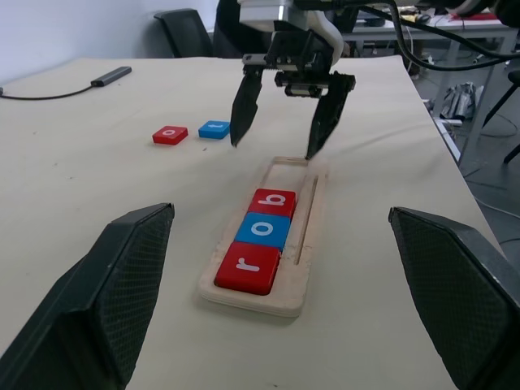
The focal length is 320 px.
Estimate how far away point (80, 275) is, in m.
0.06
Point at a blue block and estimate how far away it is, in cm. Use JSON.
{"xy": [261, 229], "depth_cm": 21.3}
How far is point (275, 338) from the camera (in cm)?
16.2
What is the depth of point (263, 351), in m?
0.16
